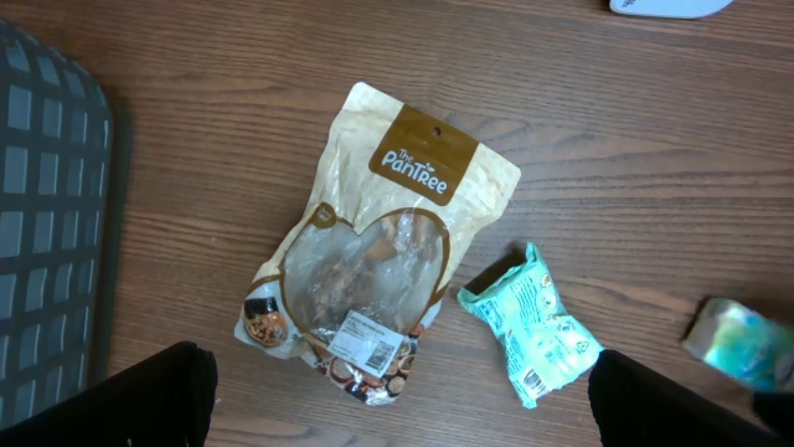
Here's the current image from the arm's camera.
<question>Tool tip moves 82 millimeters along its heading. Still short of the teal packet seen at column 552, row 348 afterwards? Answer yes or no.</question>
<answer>yes</answer>
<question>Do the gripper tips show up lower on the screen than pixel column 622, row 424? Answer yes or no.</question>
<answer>no</answer>
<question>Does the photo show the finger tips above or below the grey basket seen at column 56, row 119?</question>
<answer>below</answer>
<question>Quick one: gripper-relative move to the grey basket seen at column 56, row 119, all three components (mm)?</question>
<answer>left: 213 millimeters, up: 21 millimeters and forward: 181 millimeters</answer>
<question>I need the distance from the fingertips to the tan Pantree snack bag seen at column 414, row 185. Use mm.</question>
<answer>220 millimeters</answer>
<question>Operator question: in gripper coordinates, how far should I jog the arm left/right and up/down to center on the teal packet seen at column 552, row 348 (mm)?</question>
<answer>right: 120 millimeters and down: 151 millimeters</answer>
